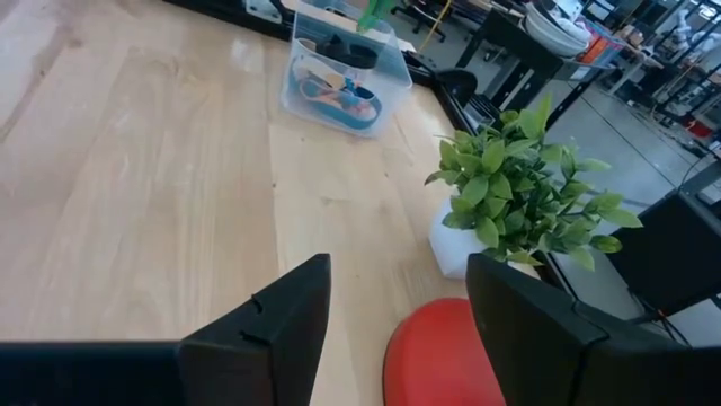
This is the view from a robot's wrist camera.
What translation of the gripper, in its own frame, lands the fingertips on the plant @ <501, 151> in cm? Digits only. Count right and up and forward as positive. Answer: [8.3, 0.3, 14.7]
